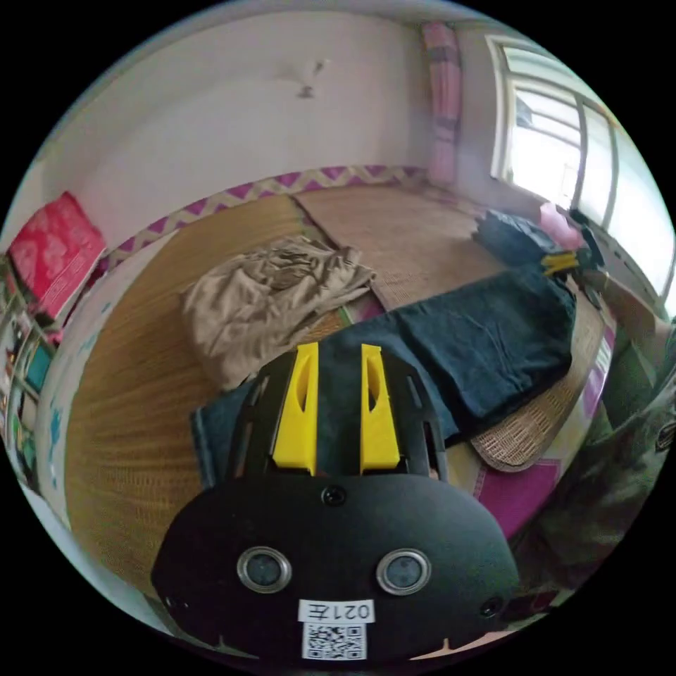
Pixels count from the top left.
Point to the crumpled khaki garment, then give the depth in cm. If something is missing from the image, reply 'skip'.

<267, 296>, 39.9 cm

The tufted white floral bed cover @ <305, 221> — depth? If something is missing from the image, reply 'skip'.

skip

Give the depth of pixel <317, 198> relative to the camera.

~117.4 cm.

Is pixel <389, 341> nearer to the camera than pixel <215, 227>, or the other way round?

Pixel <389, 341>.

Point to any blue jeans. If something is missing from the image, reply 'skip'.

<486, 338>

